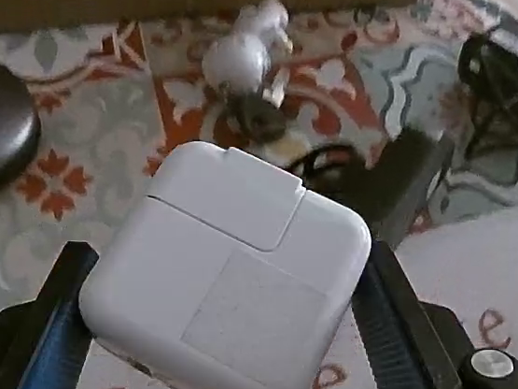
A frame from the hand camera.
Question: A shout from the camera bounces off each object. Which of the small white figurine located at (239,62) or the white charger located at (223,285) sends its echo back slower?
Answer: the small white figurine

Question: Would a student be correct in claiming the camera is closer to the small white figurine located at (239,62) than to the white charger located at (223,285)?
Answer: no

